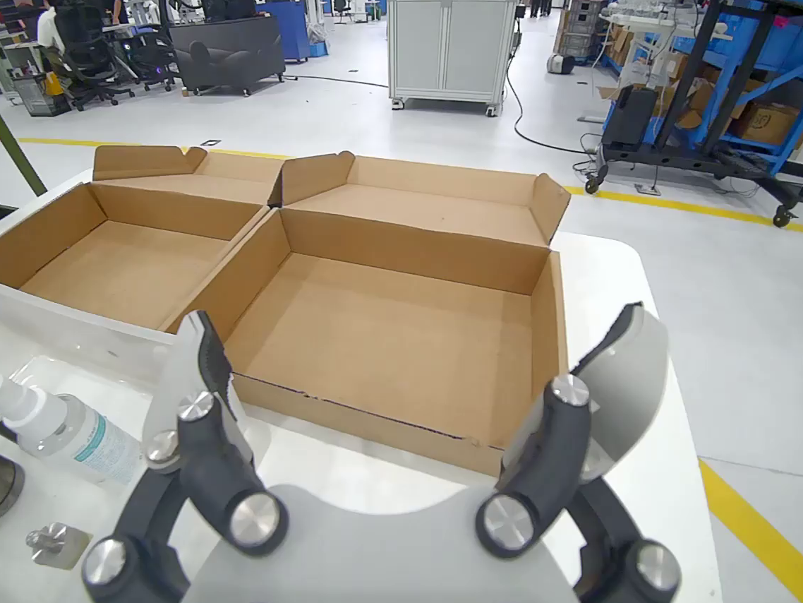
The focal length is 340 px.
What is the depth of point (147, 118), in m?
2.908
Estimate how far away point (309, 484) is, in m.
0.259
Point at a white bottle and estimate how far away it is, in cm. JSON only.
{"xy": [63, 427], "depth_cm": 19.6}
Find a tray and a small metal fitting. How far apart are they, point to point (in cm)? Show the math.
Tray: pixel (63, 327), depth ≈ 27.8 cm
Small metal fitting: pixel (51, 539), depth ≈ 19.2 cm
Offset across the image ≈ 14.3 cm
Depth offset = 27.8 − 19.2 = 8.6 cm
Total distance = √(offset across the image² + depth offset²) = √(14.3² + 8.6²) = 16.7 cm
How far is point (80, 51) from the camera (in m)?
3.209
